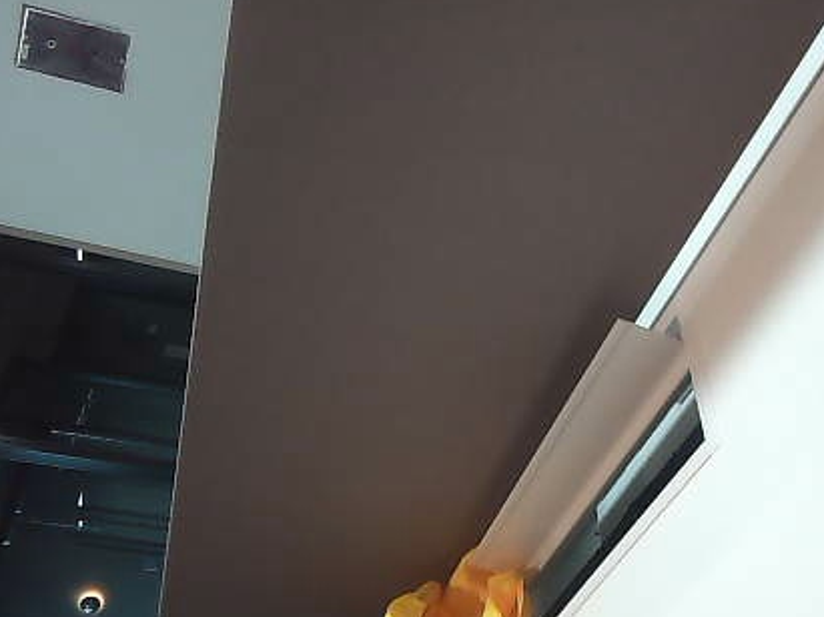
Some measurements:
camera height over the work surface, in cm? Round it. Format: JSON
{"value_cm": 31}

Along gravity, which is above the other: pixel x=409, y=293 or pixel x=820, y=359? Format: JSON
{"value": "pixel x=409, y=293"}

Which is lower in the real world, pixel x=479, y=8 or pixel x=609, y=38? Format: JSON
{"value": "pixel x=609, y=38"}

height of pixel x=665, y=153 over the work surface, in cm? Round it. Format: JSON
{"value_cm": 7}

